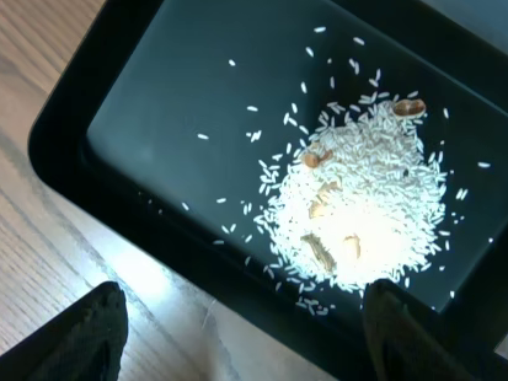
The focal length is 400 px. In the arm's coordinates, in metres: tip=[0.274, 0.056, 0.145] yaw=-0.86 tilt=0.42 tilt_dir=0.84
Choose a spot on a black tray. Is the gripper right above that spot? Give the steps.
Black tray: pixel (119, 154)
Where the gripper would land: (254, 204)
Error right in the picture ≈ -0.087 m
Error up in the picture ≈ 0.030 m
Picture right, in the arm's axes = (cos(yaw), sin(yaw)) = (cos(-0.86), sin(-0.86)) = (0.652, -0.758)
Picture up, in the arm's axes = (-sin(yaw), cos(yaw)) = (0.758, 0.652)
Move = error right × picture right + error up × picture up = -0.087 × (0.652, -0.758) + 0.030 × (0.758, 0.652) = (-0.034, 0.086) m
New position = tip + move = (0.274, 0.056) + (-0.034, 0.086) = (0.240, 0.142) m
Length of the move = √((-0.034)² + 0.086²) = 0.092 m
Lined up (within 0.02 m)? 0.092 ≥ 0.02, so no
